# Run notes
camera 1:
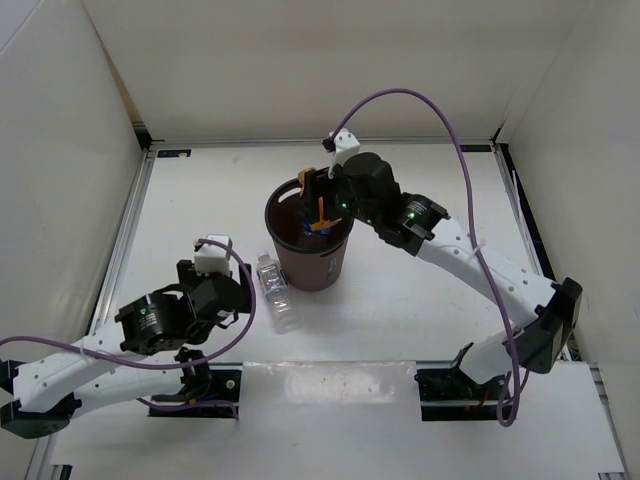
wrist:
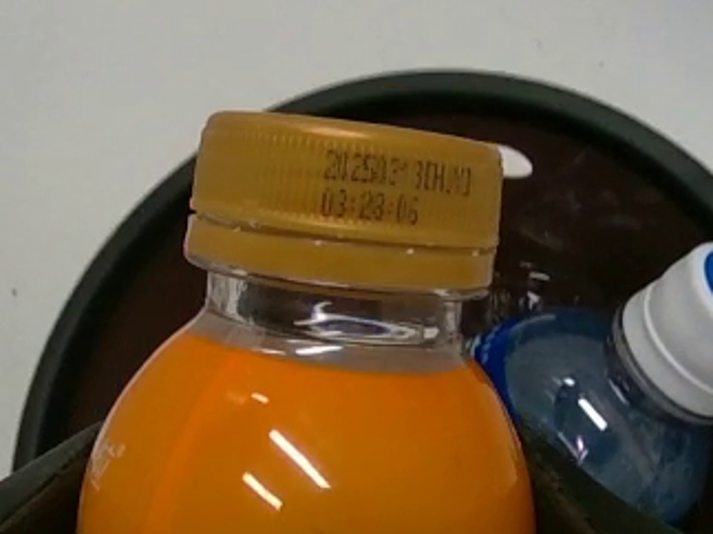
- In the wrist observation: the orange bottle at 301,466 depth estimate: 9.5 centimeters
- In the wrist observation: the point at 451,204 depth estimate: 10.7 centimeters
